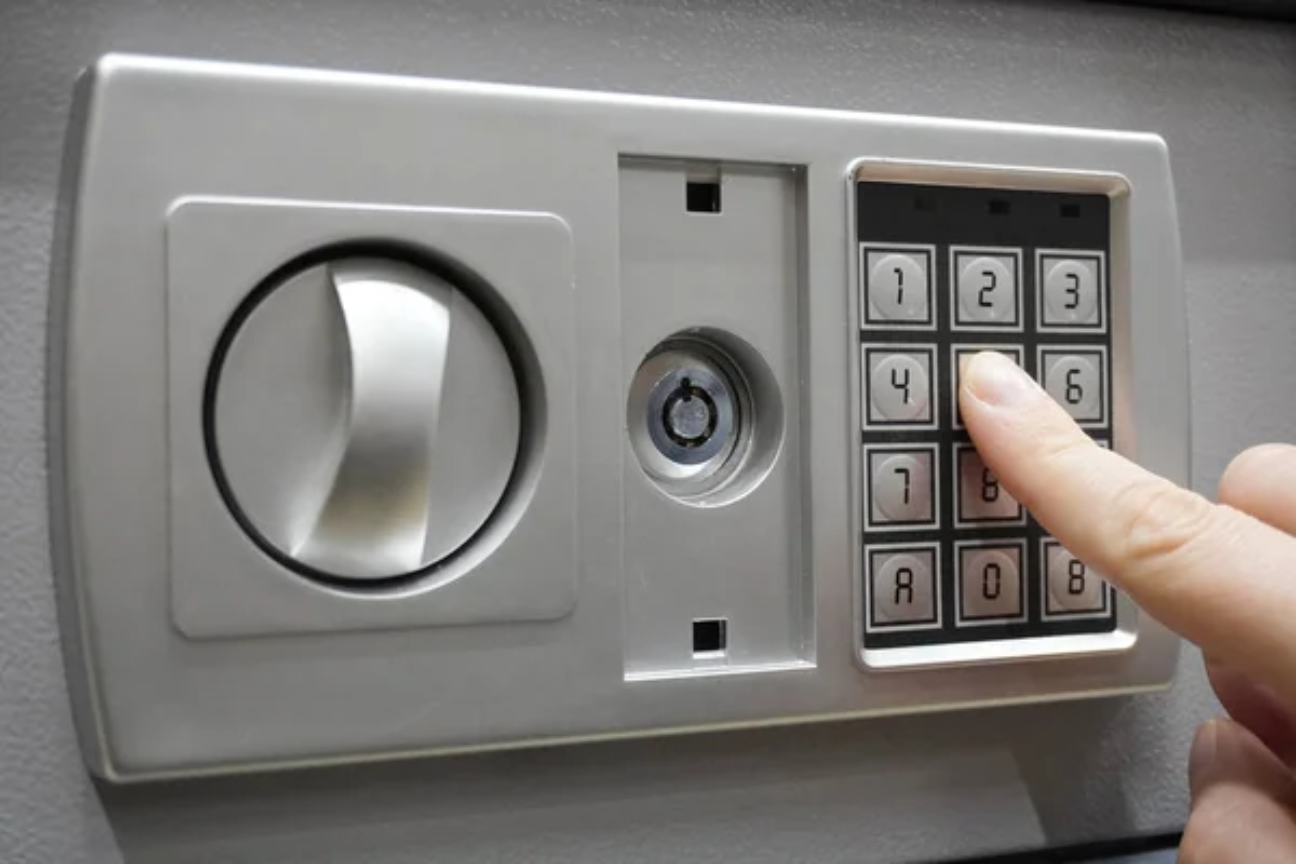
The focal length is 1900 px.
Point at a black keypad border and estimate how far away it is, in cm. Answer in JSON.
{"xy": [975, 230], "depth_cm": 32.2}
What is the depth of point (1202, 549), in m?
0.288
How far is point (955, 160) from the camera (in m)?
0.317
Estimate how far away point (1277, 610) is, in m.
0.279
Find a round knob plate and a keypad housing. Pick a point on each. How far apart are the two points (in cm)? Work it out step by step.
Round knob plate: at (363, 420), depth ≈ 28.4 cm
Keypad housing: at (914, 409), depth ≈ 31.6 cm
Difference across the image ≈ 8.7 cm
Depth difference = 31.6 - 28.4 = 3.2 cm
Straight-line distance = √(difference across the image² + depth difference²) = √(8.7² + 3.2²) = 9.3 cm
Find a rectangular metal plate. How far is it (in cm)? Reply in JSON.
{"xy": [612, 325], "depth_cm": 29.8}
